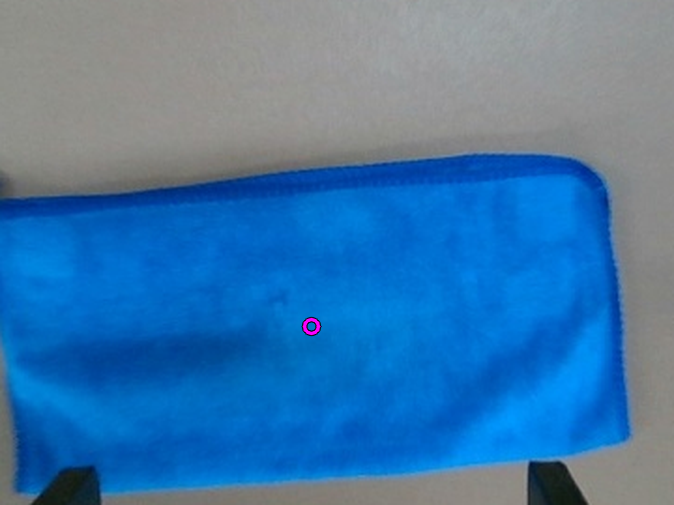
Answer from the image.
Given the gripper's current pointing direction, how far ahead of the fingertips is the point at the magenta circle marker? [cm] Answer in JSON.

{"value_cm": 17.6}

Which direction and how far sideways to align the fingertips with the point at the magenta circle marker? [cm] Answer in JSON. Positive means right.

{"right_cm": -1.1}

